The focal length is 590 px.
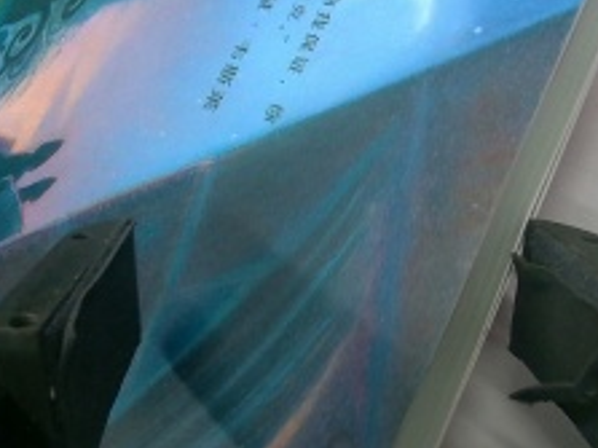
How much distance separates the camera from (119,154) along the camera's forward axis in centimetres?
15.1

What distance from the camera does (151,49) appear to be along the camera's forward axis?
166 millimetres

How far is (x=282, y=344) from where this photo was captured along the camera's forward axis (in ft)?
0.314

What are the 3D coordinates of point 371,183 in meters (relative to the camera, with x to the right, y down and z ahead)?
(0.012, -0.007, 0.101)

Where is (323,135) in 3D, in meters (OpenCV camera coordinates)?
(0.005, -0.017, 0.114)

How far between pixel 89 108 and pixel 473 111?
0.373 ft

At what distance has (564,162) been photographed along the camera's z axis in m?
0.134

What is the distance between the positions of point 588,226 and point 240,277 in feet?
0.246

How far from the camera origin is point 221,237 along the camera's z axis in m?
0.114

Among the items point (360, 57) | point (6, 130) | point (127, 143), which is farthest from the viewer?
point (6, 130)

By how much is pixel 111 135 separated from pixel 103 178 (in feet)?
0.051

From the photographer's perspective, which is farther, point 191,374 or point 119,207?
point 119,207

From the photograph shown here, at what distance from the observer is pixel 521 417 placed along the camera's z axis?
116mm

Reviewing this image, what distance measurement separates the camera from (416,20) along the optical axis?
0.116 meters

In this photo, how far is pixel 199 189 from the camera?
126 millimetres

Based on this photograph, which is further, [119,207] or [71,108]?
[71,108]

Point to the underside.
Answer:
(323, 347)
